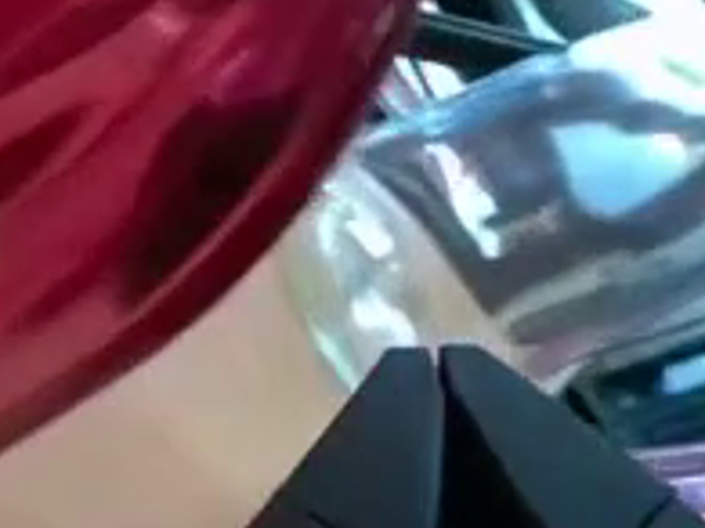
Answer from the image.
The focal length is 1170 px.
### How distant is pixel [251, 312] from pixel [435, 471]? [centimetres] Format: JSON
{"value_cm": 12.0}

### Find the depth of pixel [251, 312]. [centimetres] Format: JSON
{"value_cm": 19.8}

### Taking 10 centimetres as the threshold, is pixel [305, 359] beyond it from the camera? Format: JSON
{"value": true}

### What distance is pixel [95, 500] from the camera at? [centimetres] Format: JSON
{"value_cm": 14.5}

